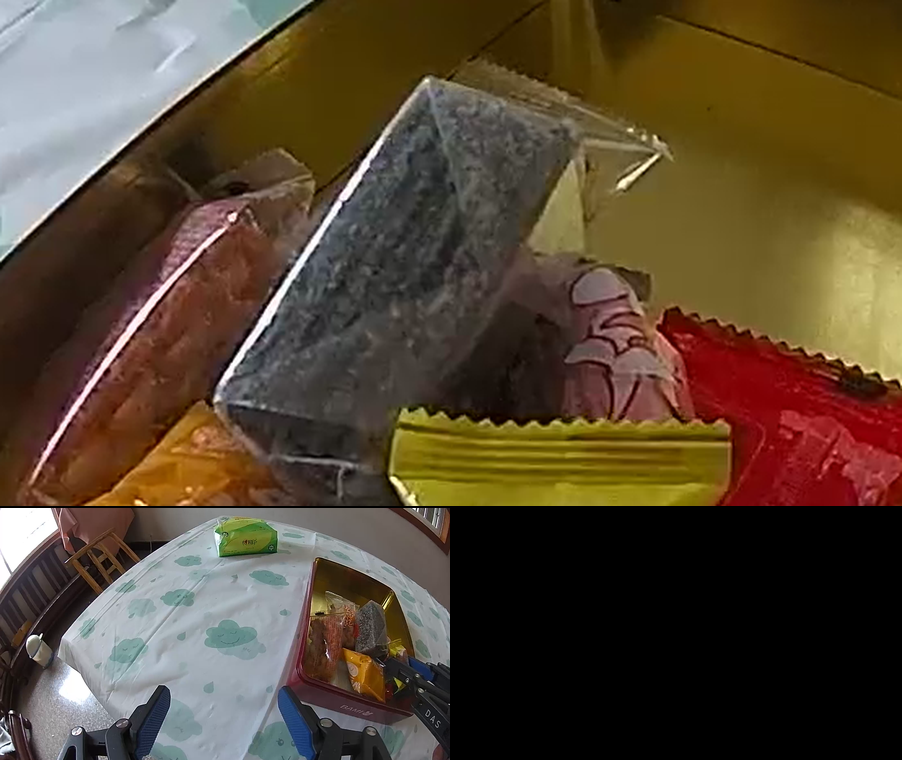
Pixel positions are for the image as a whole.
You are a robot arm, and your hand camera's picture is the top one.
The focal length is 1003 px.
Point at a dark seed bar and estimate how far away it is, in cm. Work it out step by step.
Location: (403, 288)
Endpoints: (281, 476), (550, 99)
Span in the image = sqrt((550 - 281)**2 + (476 - 99)**2) = 463 px
Real span ~ 6.6 cm
Depth = focal length * real span / span in the image = 1003 * 6.6 / 463 = 14.3 cm
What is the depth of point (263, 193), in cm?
18.4
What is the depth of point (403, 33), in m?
0.243
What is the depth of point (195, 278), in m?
0.170
